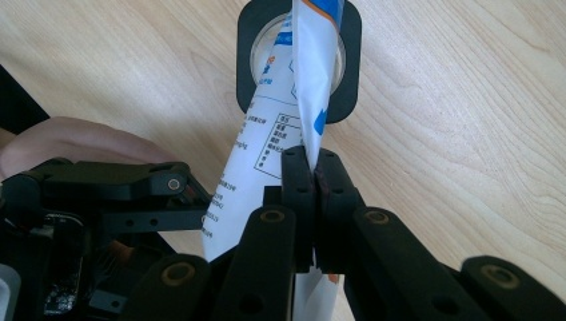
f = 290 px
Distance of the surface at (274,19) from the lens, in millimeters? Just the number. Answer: 169
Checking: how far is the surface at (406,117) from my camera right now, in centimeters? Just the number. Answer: 25.2
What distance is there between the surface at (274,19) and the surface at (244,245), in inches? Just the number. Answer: 5.8
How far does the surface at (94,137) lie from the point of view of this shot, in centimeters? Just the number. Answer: 16.8
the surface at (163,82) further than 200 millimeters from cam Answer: Yep.
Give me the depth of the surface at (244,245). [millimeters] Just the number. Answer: 63
